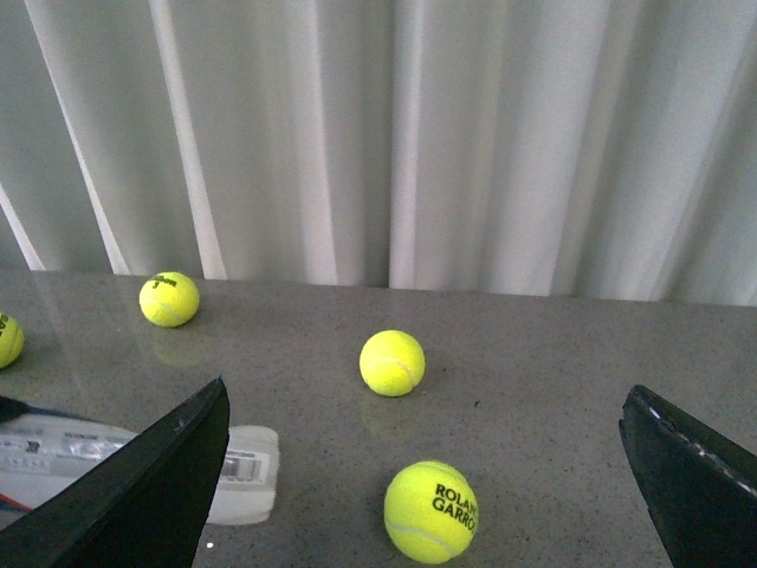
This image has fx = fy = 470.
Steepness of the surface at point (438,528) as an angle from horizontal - 58 deg
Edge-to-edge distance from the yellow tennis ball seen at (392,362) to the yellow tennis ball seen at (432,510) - 5.0 in
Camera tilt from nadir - 61 deg
